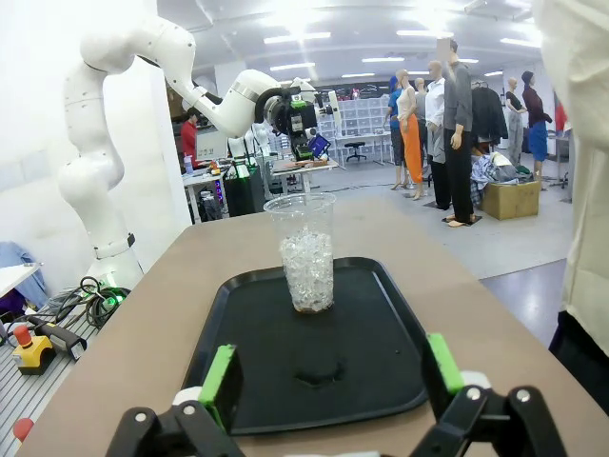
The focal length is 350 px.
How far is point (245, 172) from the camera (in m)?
2.98
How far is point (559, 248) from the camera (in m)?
2.21
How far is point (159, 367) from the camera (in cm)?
37.5
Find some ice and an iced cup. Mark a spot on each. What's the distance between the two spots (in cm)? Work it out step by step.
Ice: at (305, 251), depth ~ 41.2 cm
Iced cup: at (301, 216), depth ~ 39.7 cm
Gap across the image ~ 4.1 cm
Depth gap = 41.2 - 39.7 = 1.5 cm
Straight-line distance = sqrt(gap across the image**2 + depth gap**2) = sqrt(4.1**2 + 1.5**2) = 4.4 cm
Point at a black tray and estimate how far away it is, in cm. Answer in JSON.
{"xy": [343, 364], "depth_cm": 33.2}
